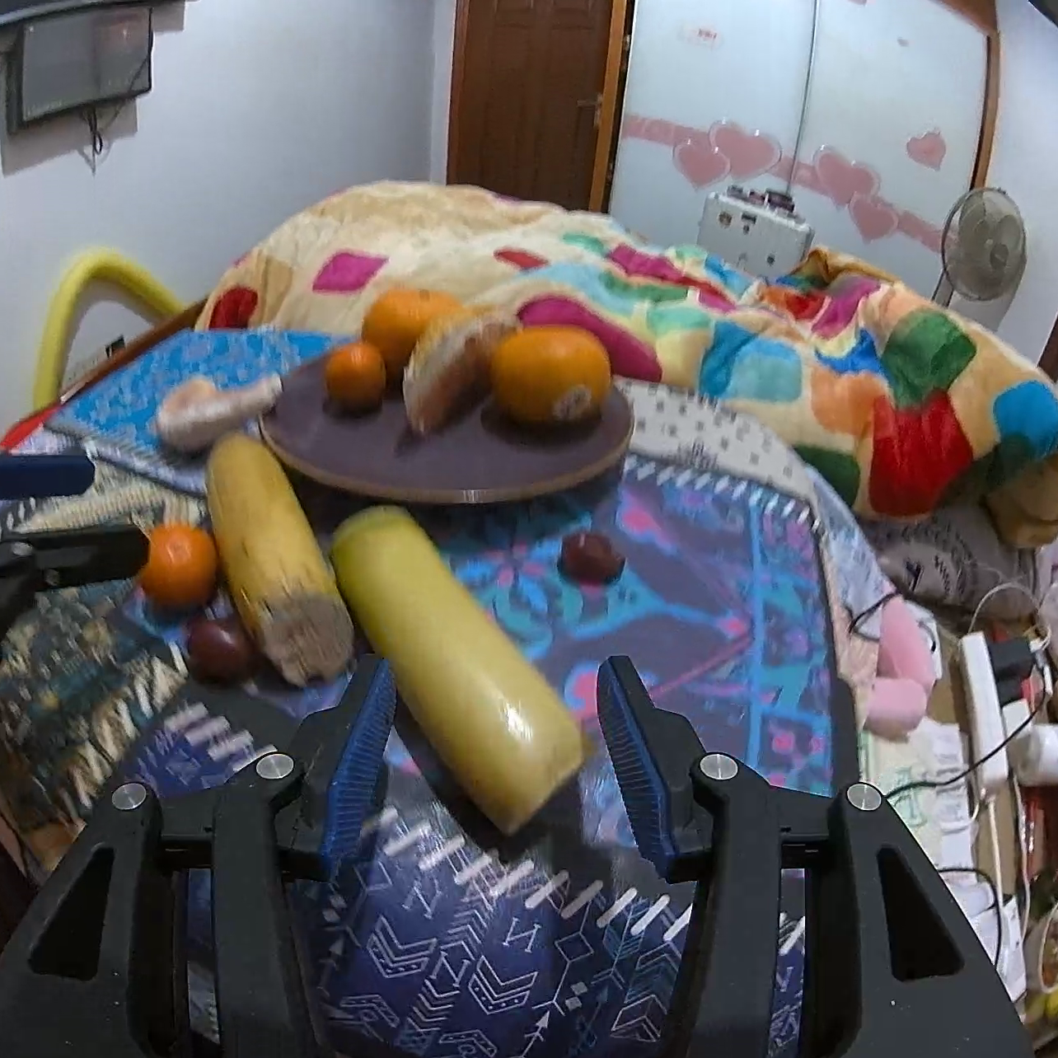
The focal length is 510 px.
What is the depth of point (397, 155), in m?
1.899
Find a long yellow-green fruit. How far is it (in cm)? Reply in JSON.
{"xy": [490, 715], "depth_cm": 12.3}
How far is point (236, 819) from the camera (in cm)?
6.0
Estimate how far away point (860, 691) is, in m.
0.327
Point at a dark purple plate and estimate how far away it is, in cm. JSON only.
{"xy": [481, 459], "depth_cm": 23.8}
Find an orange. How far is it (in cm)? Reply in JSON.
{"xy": [550, 373], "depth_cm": 23.1}
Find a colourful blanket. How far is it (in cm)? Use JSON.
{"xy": [911, 407], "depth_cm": 43.5}
